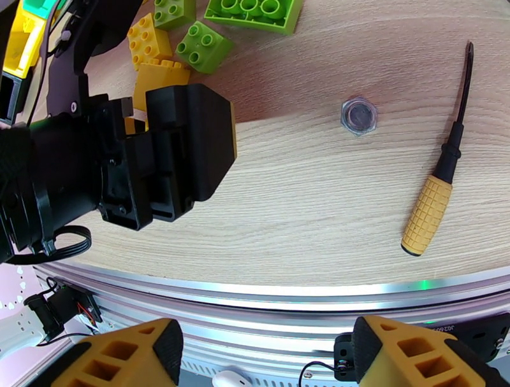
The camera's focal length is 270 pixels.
I need to center on the screwdriver. Shift left or right?
Answer: right
Whether the hex nut is to the gripper's right. (yes/no)
Answer: yes
How far forward must the end effector still travel before its fingertips draw level with the hex nut?
Answer: about 10.3 cm
Given the gripper's current pointing direction, how far ahead of the fingertips is the screwdriver?
Answer: about 7.1 cm
